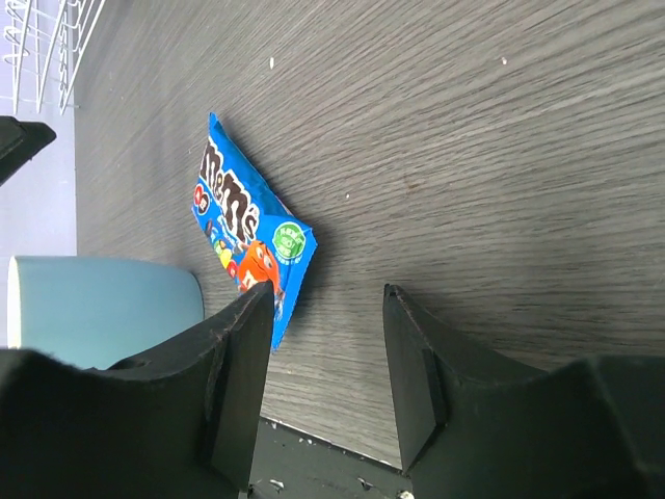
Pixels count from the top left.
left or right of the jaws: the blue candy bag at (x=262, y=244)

left

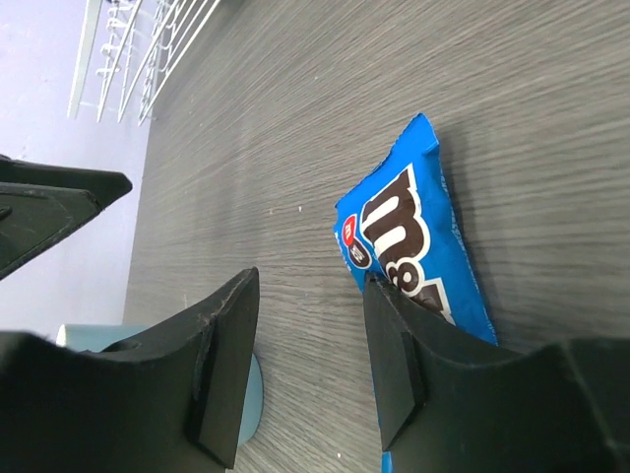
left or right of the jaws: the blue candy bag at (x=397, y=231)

right

